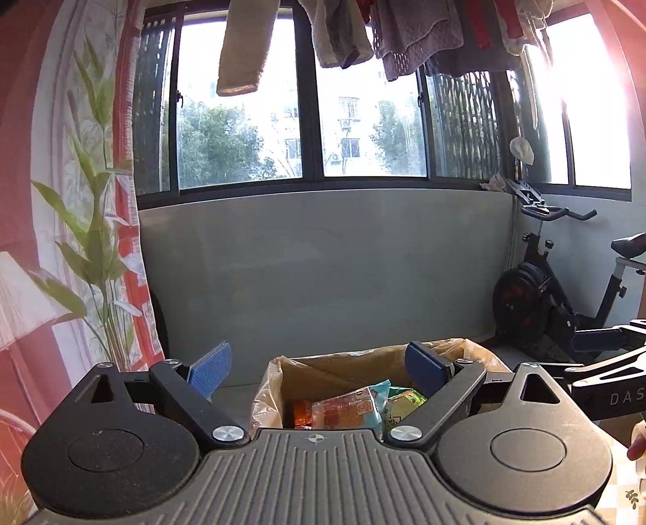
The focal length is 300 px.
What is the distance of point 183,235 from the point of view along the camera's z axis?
4.369 ft

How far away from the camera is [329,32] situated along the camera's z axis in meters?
0.709

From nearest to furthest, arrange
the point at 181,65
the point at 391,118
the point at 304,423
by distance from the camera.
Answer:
the point at 304,423 → the point at 181,65 → the point at 391,118

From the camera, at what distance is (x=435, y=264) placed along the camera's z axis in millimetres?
1673

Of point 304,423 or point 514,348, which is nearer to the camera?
point 304,423

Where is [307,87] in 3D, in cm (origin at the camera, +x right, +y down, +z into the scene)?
(-5.3, -103.3, 144.9)

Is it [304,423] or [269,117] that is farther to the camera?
[269,117]

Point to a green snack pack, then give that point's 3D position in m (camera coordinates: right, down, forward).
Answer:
[403, 404], at (0.097, 0.145, 0.307)

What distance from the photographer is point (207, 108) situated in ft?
4.437

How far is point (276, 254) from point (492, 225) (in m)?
1.377

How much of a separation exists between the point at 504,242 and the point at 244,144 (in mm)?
1737

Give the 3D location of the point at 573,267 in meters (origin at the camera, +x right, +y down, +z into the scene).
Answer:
(1.504, -0.041, 1.293)

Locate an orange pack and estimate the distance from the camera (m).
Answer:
[300, 414], 0.386 m

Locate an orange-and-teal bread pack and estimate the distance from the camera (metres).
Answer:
(343,409), 0.322 metres

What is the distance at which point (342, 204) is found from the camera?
147.9 cm

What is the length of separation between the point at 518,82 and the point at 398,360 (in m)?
2.391

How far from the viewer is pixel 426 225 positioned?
1610 mm

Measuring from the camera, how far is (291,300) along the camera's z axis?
1518 millimetres

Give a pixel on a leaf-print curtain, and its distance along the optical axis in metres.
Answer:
(93, 225), 0.476 metres

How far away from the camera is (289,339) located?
1.562 m

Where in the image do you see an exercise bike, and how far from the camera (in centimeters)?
[556,299], 124.4 centimeters

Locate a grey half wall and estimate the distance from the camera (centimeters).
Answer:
(323, 263), 151.6 centimeters

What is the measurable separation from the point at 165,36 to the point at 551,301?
266.6 cm
